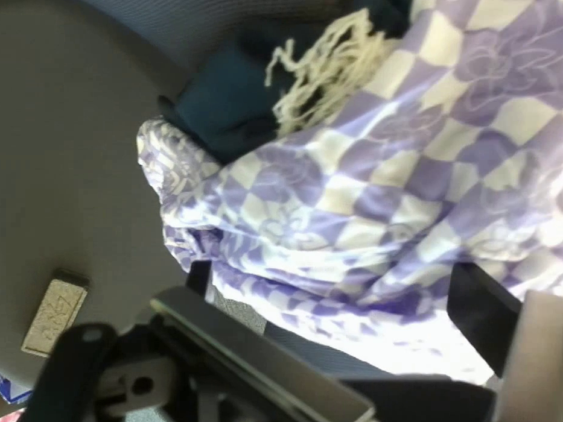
<question>The cream fringe seen at column 329, row 74 and the point at column 75, row 404: which one is nearer to the camera? Answer in JSON.</question>
<answer>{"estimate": "point at column 75, row 404"}</answer>
<question>How far is the point at column 110, row 278 from where the picture was taken in inches? Answer in JSON.</question>
<answer>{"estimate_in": 24.1}</answer>
<question>What depth would a depth sensor at the camera report for the point at column 127, row 219 in inches? Answer in JSON.</question>
<answer>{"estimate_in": 23.0}</answer>
